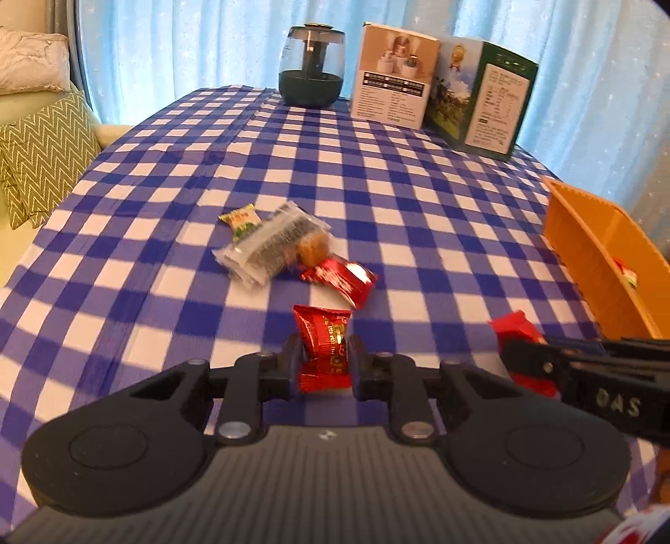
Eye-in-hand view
Prompt: Is the shiny red foil candy at 324,347 less than 30 centimetres from the camera?
Response: yes

Prompt: Of the surface at 492,366 and the checked cloth at 377,188, which sits deeper in the scene?
Response: checked cloth at 377,188

Prompt: Is the surface at 302,93 more in the foreground than the surface at 86,445?
Response: no

Prompt: Compared with the surface at 403,306, is the surface at 558,232 closer to the camera?
Response: no

